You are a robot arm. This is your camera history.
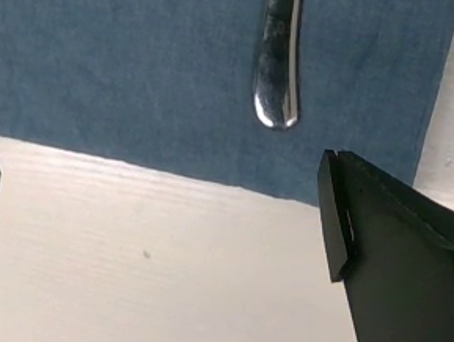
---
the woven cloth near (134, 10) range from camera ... 257mm
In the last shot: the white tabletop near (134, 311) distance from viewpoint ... 335mm
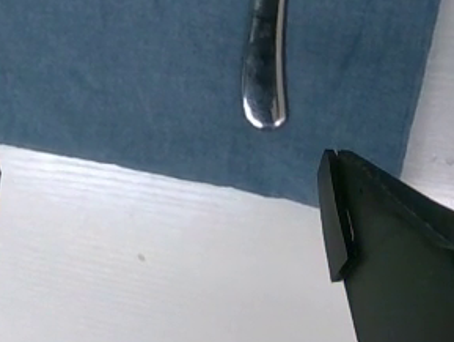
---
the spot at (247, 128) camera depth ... 275mm
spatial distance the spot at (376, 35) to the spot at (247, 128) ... 68mm
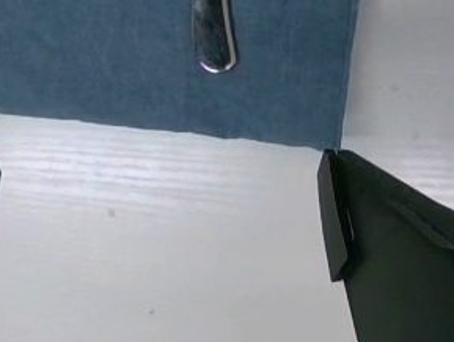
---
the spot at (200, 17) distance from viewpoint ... 272mm
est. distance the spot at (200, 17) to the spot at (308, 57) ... 51mm
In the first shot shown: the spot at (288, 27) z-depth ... 248mm
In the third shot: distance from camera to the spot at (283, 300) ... 337mm
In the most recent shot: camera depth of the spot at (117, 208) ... 326mm
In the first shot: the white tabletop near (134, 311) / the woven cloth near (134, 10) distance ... 162mm
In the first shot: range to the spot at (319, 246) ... 298mm
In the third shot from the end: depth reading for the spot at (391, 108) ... 252mm
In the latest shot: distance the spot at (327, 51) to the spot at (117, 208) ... 137mm
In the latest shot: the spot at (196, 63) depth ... 281mm
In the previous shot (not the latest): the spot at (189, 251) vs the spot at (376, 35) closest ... the spot at (376, 35)
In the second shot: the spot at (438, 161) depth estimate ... 274mm
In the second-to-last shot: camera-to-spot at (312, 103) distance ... 264mm
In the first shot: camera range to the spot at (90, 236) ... 320mm
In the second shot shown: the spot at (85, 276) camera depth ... 334mm
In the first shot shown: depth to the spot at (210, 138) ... 276mm
